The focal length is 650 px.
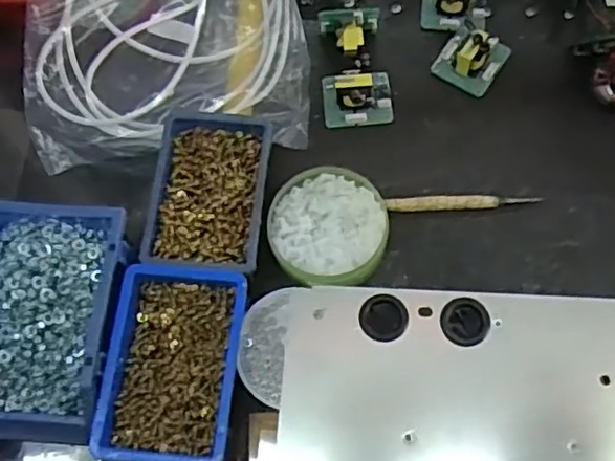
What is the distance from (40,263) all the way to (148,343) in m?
0.105

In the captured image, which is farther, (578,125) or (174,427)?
(578,125)

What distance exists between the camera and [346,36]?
613 mm

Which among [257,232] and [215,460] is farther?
[257,232]

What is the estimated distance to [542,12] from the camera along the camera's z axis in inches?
25.53

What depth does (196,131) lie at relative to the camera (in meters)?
0.573

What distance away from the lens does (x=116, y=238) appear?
51.1 cm

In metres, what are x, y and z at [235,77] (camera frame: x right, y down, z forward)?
(-0.070, -0.150, 0.634)

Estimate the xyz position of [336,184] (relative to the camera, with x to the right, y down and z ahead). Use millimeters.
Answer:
(25, -39, 559)

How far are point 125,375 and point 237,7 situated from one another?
382mm

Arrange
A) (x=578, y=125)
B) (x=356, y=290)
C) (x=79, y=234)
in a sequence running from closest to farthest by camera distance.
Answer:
(x=356, y=290) < (x=79, y=234) < (x=578, y=125)

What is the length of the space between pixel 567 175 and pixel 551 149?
2.9 centimetres

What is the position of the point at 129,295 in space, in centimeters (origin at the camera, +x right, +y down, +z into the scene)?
(-14.0, 5.1, 51.3)

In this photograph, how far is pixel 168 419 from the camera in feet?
1.613

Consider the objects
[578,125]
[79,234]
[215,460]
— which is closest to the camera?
[215,460]

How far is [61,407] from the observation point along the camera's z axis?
0.503m

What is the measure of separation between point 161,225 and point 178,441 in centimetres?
17.2

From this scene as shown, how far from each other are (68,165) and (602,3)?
517 mm

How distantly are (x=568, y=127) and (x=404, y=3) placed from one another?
208 mm

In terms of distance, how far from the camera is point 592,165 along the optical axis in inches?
23.15

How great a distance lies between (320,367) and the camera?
0.392 m

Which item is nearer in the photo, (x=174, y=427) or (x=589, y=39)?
(x=174, y=427)

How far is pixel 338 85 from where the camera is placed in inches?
23.67
